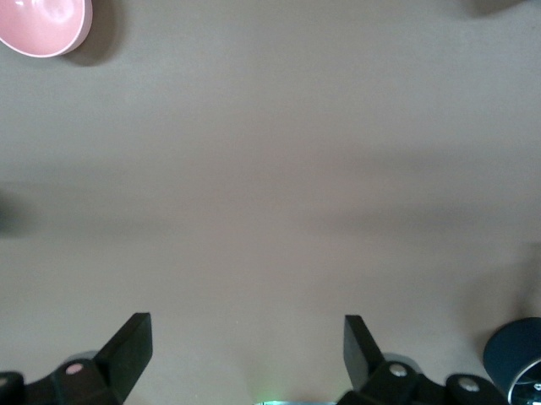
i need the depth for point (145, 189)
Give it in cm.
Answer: 52.6 cm.
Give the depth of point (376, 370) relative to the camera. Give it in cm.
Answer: 10.7 cm.
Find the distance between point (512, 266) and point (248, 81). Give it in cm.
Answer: 52.7 cm.
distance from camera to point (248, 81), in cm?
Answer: 46.6 cm.
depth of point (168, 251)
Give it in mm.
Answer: 561 mm.
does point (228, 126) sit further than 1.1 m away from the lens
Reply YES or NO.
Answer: NO.
